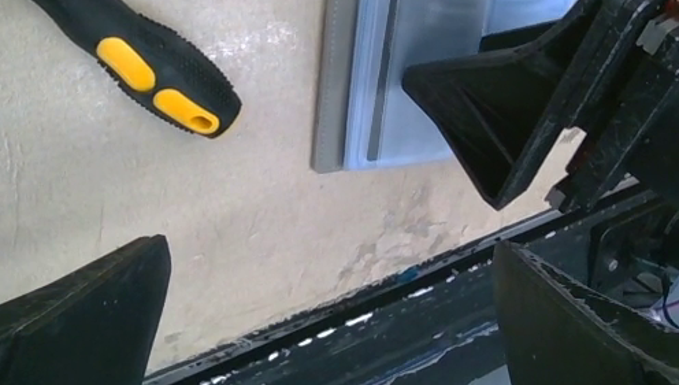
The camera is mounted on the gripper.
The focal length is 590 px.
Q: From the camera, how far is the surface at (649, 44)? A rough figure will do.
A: About 0.17m.
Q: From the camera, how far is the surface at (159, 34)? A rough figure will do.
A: About 0.21m.
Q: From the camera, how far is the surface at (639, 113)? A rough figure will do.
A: About 0.19m.
